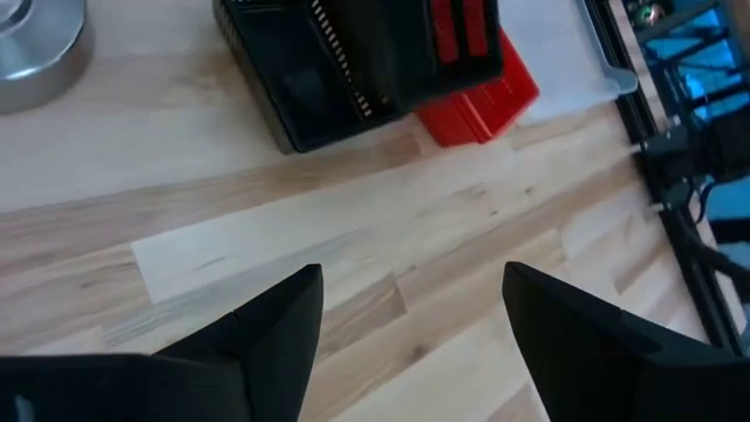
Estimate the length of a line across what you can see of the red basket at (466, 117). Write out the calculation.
True size ~ 12.8 cm
Edge pixels: (437, 142), (522, 63)
Size in the image = sqrt((522 - 437)**2 + (142 - 63)**2) = 116 px
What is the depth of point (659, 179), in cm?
65.1
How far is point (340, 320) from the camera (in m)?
0.314
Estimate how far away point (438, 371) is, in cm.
35.6
